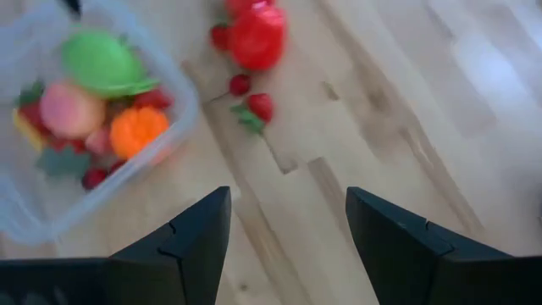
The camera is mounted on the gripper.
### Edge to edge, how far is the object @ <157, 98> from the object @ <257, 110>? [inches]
Around 2.4 in.

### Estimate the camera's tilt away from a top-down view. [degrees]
Around 11 degrees.

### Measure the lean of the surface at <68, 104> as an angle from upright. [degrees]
Around 72 degrees.

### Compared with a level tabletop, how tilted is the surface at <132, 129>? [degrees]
Around 6 degrees.

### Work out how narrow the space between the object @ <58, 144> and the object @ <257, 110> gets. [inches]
Around 5.4 in.

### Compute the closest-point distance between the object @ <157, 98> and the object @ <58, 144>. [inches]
Around 2.3 in.

